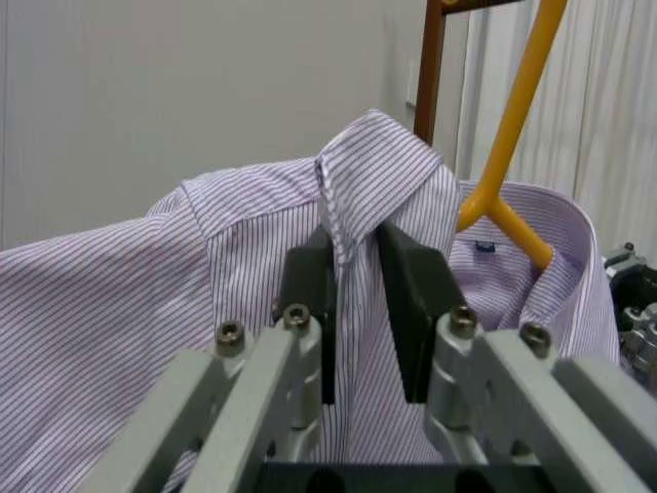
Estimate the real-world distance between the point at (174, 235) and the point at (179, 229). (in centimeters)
about 0.3 centimeters

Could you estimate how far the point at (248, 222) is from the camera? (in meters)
about 0.159 meters

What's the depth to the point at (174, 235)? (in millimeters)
about 155 millimeters

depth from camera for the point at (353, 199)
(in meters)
about 0.144 meters

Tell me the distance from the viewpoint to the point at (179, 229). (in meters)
about 0.156 meters

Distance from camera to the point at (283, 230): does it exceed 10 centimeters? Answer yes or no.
yes

